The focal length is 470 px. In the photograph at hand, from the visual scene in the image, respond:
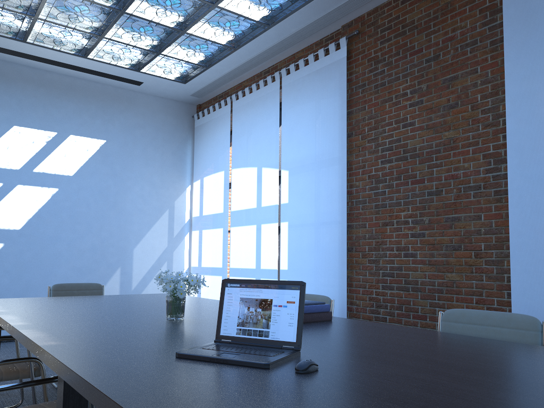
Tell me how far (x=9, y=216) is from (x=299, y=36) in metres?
4.72

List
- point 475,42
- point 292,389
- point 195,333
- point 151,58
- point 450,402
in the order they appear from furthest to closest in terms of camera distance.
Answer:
point 151,58, point 475,42, point 195,333, point 292,389, point 450,402

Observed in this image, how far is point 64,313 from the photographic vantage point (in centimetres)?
312

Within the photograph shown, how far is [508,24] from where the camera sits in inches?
154

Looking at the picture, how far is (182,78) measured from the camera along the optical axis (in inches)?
290

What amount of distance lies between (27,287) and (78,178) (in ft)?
5.81

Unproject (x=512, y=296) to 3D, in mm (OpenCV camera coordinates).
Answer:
(1927, 591, 3765)

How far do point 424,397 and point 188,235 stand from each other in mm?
7342

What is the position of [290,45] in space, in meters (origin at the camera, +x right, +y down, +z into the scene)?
(0.24, -2.32, 6.16)

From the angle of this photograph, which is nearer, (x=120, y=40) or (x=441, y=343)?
(x=441, y=343)

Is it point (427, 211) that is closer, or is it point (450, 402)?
point (450, 402)

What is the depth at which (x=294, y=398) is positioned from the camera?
48.4 inches

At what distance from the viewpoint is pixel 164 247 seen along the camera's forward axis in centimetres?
808

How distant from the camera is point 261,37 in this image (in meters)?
5.97

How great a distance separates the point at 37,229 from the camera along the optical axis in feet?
22.7

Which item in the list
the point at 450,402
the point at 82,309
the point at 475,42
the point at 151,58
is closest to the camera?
the point at 450,402

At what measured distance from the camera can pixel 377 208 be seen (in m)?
5.03

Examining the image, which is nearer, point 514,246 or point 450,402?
point 450,402

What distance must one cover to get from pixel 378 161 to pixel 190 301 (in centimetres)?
248

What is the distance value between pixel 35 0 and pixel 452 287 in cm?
531

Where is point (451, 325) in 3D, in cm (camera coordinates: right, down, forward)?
(98, 56, 257)

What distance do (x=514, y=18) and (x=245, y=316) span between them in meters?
3.54

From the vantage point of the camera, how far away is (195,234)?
8172mm
